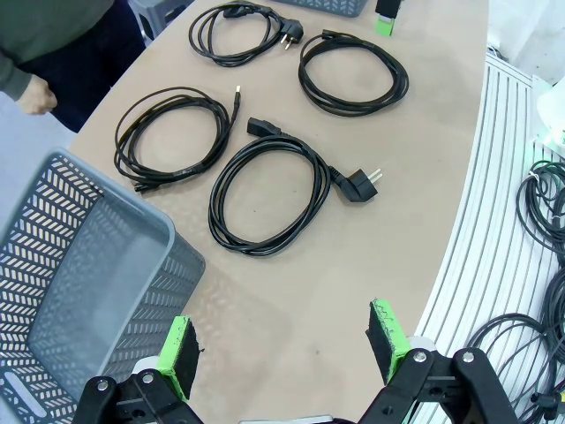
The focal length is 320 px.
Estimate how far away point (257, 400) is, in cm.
32.8
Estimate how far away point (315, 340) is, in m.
0.346
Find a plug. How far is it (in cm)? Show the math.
Position in the image: (357, 186)
Endpoints: (355, 201), (356, 171)
Span in the image = √((356 − 355)² + (201 − 171)²) = 30 px
True span ≈ 3.6 cm
Depth = focal length × true span ÷ span in the image = 320 × 3.6 ÷ 30 = 38.4 cm
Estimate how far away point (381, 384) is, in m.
0.324
